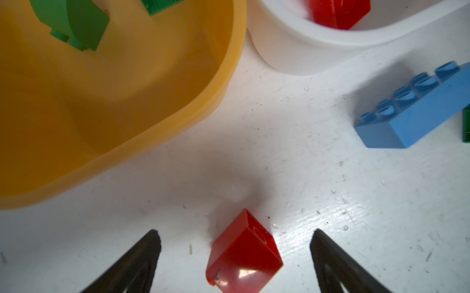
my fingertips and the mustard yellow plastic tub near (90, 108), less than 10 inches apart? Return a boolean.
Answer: true
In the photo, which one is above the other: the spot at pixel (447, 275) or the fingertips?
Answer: the fingertips
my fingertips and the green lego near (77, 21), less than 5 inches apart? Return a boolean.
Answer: false
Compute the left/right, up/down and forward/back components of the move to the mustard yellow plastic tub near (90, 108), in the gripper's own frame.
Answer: left: 4.6 inches, up: 2.0 inches, forward: 2.9 inches
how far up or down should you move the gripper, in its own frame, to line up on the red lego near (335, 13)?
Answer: up: 4.4 inches
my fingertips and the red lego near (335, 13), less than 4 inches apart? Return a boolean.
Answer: false
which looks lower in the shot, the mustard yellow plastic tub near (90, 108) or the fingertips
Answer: the fingertips
